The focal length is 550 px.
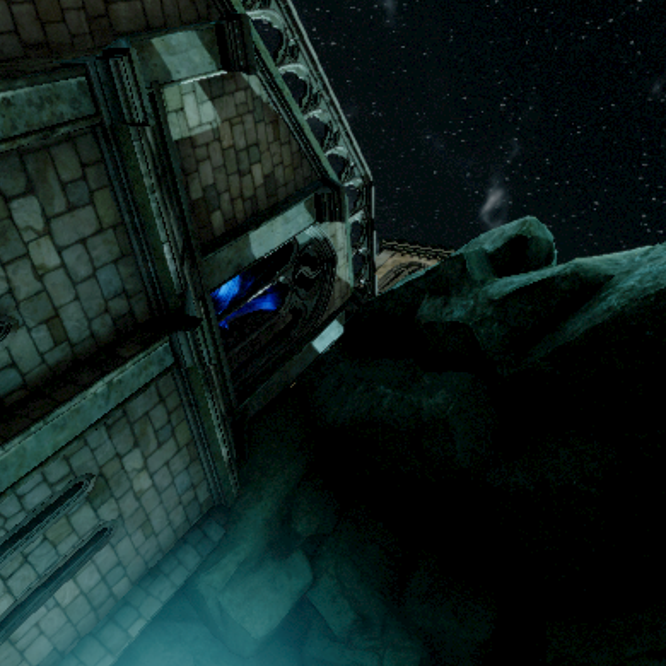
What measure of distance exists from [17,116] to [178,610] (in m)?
8.00

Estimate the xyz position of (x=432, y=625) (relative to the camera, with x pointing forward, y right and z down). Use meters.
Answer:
(9.55, 1.86, 5.47)

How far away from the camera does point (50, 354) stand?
659 cm

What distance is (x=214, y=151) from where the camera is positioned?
976 cm

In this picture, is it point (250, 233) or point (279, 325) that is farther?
point (279, 325)

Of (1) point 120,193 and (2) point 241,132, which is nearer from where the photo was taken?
(1) point 120,193

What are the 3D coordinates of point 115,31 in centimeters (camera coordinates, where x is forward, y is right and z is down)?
(781, -287, -391)

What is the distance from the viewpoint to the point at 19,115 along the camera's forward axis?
5348 millimetres

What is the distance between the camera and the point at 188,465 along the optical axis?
9.07m

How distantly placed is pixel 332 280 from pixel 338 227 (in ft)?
4.15

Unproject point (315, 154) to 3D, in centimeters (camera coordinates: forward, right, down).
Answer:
(1210, -37, -369)

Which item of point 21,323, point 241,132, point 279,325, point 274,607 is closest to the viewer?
point 21,323

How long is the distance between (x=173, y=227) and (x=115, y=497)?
400 centimetres

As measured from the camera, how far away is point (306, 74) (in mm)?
11439

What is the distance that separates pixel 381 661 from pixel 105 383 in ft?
23.2

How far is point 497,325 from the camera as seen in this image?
877 centimetres

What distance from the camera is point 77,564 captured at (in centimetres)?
744

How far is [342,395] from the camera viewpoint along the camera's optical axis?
11.1 metres

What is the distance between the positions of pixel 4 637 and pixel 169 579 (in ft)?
8.59

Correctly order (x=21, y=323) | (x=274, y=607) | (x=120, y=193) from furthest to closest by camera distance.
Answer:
(x=274, y=607)
(x=120, y=193)
(x=21, y=323)

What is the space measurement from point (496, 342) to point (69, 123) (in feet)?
21.0

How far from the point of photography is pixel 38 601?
275 inches

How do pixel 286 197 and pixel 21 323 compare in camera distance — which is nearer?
pixel 21 323
